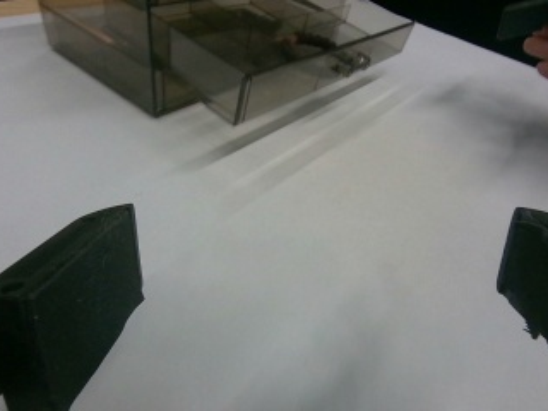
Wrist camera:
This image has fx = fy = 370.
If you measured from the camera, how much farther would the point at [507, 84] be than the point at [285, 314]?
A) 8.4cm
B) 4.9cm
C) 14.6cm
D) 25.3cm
D)

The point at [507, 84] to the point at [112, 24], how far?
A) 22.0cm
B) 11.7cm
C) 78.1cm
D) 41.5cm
D)

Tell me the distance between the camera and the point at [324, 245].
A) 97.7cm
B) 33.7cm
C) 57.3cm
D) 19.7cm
D)

